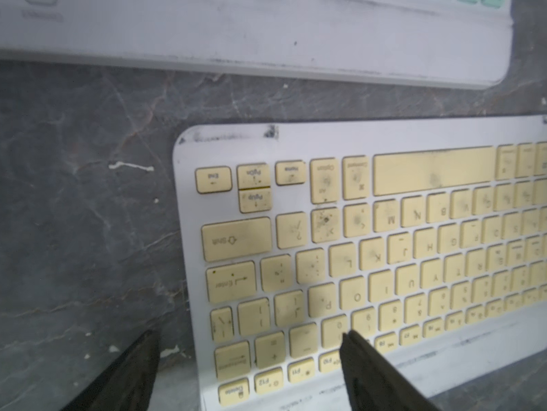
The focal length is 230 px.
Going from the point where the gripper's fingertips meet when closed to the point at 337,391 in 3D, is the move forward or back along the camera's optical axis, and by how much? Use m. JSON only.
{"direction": "forward", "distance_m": 0.031}

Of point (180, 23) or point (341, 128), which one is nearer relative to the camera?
point (180, 23)

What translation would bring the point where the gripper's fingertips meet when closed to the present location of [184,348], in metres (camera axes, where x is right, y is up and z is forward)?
(-0.029, -0.007, 0.002)

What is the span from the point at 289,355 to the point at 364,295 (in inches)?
1.88

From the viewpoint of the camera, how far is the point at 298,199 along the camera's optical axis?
0.10 m

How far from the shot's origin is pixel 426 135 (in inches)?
4.96

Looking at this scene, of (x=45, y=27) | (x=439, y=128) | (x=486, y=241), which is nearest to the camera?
(x=45, y=27)

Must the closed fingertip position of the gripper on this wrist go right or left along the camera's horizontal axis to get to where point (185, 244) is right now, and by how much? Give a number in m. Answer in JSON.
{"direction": "left", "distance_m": 0.026}

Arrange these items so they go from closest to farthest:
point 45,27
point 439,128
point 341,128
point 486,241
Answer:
point 45,27 < point 341,128 < point 439,128 < point 486,241

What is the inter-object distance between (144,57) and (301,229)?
8.7 centimetres

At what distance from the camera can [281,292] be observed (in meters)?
0.11

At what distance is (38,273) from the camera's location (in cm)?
7.4

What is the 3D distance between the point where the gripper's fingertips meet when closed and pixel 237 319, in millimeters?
10

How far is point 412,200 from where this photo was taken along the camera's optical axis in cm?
12.7

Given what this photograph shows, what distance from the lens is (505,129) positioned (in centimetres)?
14.8

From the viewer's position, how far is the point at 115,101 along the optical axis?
0.08m

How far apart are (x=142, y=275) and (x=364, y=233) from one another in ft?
0.34

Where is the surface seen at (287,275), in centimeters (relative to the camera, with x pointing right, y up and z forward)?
(0.6, -3.0, 10.6)

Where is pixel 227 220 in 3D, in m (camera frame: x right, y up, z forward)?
(-0.019, -0.006, 0.093)

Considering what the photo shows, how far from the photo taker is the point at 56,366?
0.259 ft

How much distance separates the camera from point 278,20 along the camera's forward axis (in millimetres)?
92

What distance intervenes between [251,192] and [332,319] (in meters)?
0.07

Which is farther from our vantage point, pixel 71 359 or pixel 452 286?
pixel 452 286

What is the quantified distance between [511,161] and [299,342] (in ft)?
0.52

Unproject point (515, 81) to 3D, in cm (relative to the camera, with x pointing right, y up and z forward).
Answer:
(14.1, 6.9, 15.1)

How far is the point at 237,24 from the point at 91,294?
111 millimetres

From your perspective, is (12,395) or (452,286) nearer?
(12,395)
